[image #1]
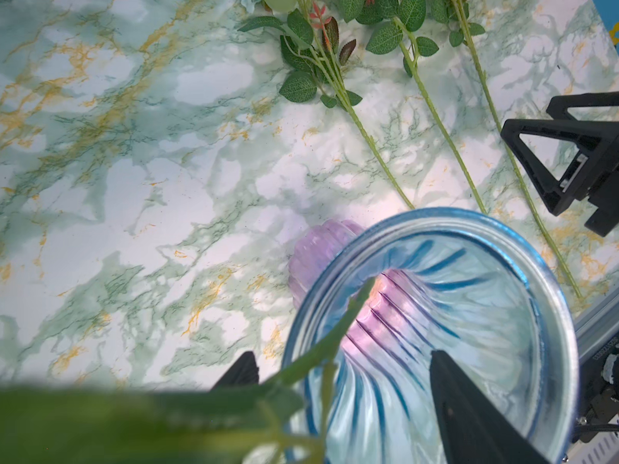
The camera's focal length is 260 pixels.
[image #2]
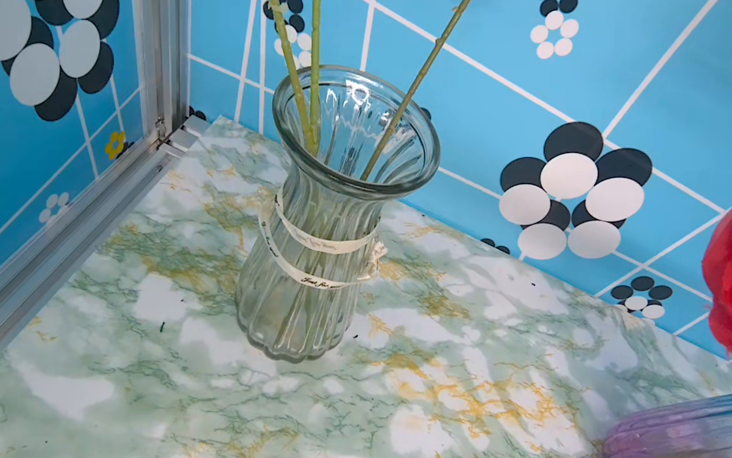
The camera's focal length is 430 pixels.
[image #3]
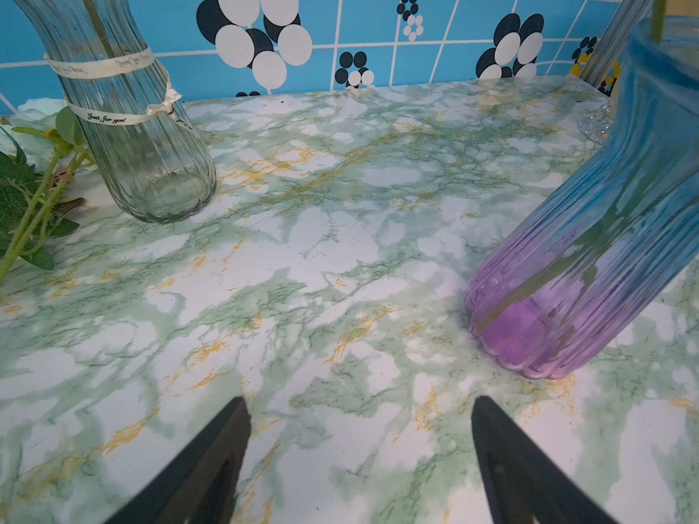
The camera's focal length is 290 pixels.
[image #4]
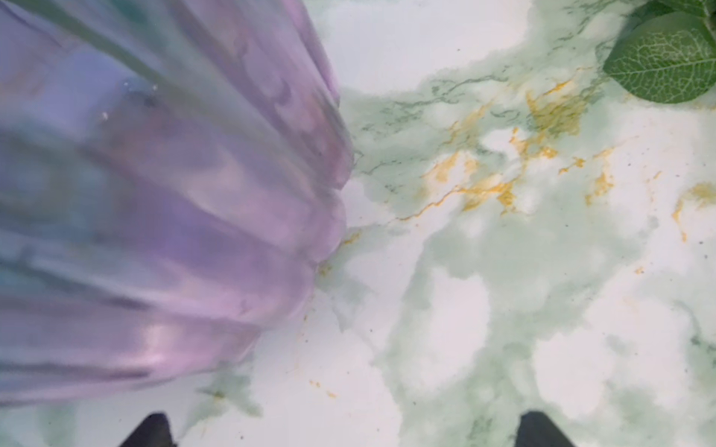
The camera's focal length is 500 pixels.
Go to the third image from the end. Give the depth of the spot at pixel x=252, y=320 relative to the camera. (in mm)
343 millimetres or so.
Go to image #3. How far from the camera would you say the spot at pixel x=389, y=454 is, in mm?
I'd say 222 millimetres.
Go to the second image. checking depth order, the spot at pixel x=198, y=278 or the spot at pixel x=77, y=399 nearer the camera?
the spot at pixel x=77, y=399
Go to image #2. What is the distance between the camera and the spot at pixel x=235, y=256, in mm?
418 millimetres, roughly.
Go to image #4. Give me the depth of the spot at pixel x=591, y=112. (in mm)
Around 185 millimetres.
